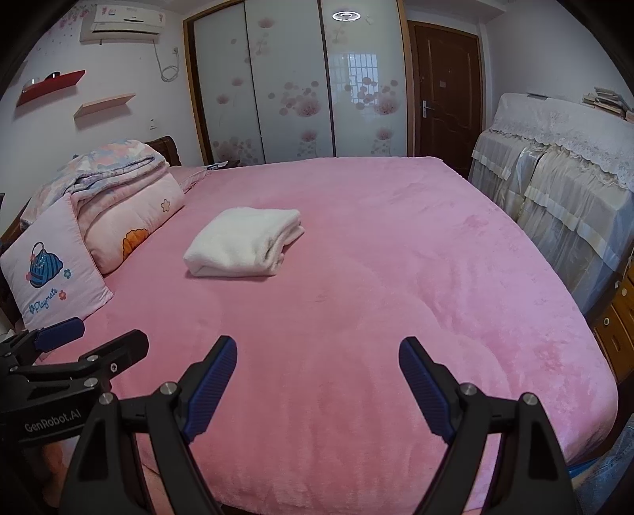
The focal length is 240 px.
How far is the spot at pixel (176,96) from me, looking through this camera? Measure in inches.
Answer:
approximately 61.1 in
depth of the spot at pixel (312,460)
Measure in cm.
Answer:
approximately 24.8 cm
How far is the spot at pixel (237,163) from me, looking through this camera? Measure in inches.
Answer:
approximately 85.1 in
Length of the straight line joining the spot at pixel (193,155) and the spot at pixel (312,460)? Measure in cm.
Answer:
approximately 263.3 cm
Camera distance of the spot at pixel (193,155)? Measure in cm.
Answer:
approximately 205.2 cm
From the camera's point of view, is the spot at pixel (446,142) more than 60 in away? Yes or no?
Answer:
yes
